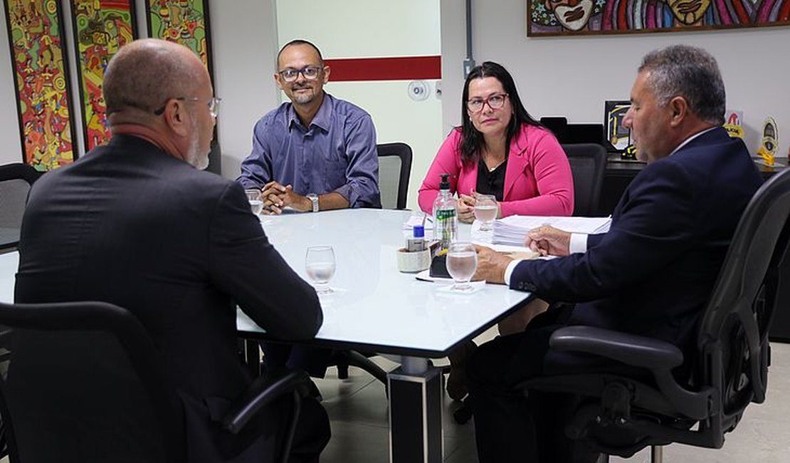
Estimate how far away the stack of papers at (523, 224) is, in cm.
255.5
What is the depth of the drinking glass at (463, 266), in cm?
201.0
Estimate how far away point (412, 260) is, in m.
2.250
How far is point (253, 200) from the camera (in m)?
2.939
